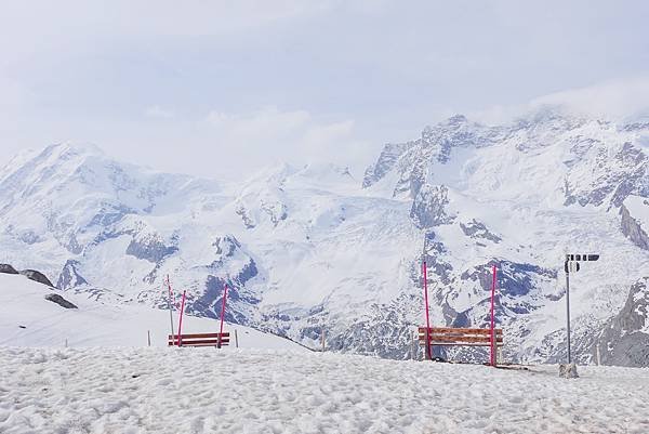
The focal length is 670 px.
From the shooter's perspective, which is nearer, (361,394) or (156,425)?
(156,425)

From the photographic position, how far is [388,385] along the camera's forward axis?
65.2 ft

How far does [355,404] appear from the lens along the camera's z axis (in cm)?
1714

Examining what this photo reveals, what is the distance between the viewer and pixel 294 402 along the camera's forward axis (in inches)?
659

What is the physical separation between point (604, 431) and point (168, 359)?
12664 millimetres

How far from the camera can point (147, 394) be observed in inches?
650

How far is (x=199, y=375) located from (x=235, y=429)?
4576 millimetres

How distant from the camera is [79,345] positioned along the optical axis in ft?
173

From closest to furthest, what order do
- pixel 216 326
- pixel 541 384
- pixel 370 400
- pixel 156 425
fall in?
pixel 156 425 → pixel 370 400 → pixel 541 384 → pixel 216 326

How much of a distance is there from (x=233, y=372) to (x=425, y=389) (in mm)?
5662

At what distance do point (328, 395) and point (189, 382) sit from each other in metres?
3.67

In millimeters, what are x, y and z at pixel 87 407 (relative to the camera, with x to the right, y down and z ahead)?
(-5362, 4299, 15180)

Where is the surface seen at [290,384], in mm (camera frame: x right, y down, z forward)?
(-938, 4614, 18500)

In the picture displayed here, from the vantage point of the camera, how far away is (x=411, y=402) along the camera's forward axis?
17.9 metres

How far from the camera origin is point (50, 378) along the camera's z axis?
17.5 m

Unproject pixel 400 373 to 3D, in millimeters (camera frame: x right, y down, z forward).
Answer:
(2546, 5235, 22438)

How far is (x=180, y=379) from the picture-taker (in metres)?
18.0

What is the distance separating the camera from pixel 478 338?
32.2 meters

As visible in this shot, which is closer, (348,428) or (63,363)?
(348,428)

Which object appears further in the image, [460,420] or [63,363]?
[63,363]

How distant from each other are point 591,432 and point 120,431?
416 inches

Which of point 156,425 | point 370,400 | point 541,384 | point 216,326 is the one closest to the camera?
point 156,425

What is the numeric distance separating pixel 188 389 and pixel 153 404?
145 cm
